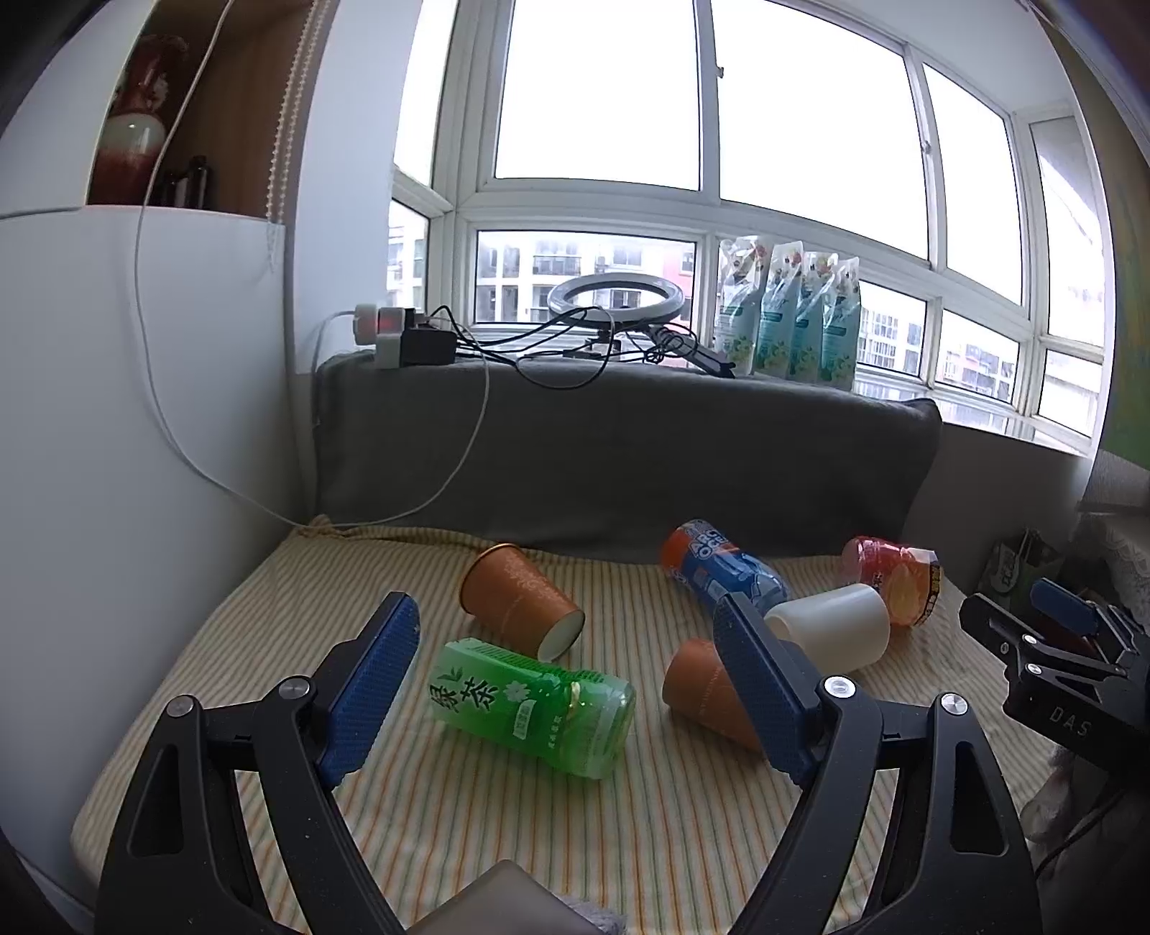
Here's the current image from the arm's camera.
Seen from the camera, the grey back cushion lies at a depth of 48 cm.
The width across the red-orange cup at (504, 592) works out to 6 cm.
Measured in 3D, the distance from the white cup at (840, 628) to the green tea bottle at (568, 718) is 20 cm.
